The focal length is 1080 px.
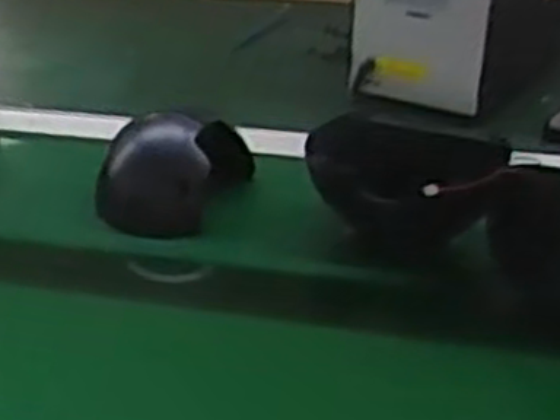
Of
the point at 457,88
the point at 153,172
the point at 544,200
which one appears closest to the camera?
the point at 544,200

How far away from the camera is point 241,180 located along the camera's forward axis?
84.5cm

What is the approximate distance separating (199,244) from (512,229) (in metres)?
0.24

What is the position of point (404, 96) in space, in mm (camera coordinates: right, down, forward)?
(107, -98, 951)

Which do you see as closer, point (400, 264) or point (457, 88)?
point (400, 264)

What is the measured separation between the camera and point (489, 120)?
0.91m

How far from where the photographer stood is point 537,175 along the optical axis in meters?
0.69

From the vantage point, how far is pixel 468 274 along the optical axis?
72.5 centimetres

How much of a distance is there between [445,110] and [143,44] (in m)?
0.39

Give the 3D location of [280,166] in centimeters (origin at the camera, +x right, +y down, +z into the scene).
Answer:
(0.0, -3.3, 84.1)

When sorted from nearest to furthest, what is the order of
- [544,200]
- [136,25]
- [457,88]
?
[544,200] → [457,88] → [136,25]

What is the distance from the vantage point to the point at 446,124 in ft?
3.03

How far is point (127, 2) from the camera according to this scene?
1.25 metres

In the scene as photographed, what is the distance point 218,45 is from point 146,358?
0.40 m

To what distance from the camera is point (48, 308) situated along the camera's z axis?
0.88 m

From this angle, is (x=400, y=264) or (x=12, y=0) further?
(x=12, y=0)

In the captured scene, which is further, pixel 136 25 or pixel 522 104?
pixel 136 25

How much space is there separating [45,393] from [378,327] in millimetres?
300

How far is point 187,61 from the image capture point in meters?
1.12

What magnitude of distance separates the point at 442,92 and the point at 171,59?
1.082 feet

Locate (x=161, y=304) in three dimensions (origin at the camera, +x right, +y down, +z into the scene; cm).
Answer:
(-9.4, 7.4, 84.9)

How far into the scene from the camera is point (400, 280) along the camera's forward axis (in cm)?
75.0
